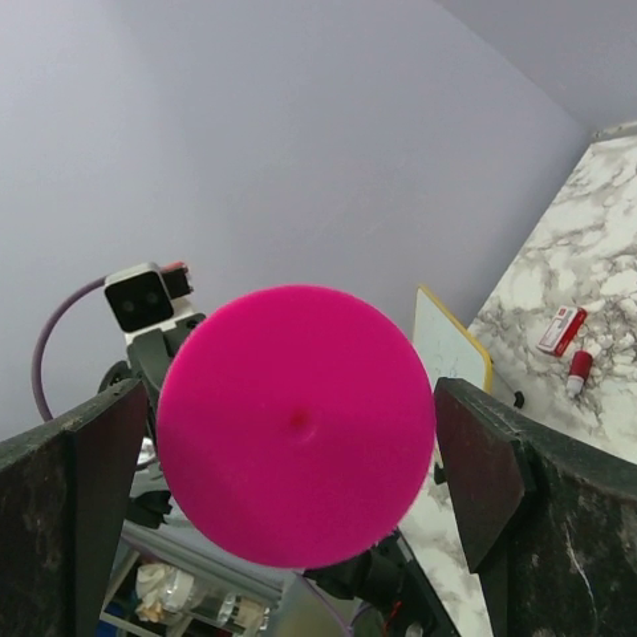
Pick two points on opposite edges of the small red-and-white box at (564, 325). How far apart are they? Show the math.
Actual size ≈ 6.8 cm
Endpoints: (548, 352), (575, 308)
Apparent size = √((575 - 548)² + (352 - 308)²) = 52 px
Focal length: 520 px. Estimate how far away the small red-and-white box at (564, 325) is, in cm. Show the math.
Distance = focal length × actual size / apparent size = 520 × 6.8 / 52 = 68.0 cm
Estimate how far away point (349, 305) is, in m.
0.137
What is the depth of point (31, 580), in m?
0.088
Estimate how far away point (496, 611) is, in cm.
10.0
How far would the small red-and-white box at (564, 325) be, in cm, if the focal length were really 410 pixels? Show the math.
Distance = focal length × actual size / apparent size = 410 × 6.8 / 52 = 53.6 cm
